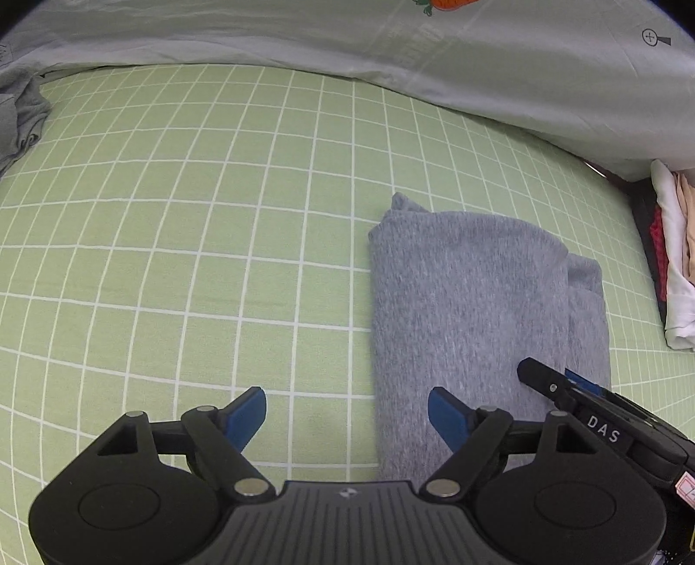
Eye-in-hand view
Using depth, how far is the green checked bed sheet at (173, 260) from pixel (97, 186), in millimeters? Somewhere around 124 mm.
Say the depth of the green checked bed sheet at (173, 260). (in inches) Looks like 7.8 in.
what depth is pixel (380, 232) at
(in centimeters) 23.7 cm.
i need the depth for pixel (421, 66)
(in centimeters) 31.3 cm.
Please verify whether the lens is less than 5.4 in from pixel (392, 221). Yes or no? No
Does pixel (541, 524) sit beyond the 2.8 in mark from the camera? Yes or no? No
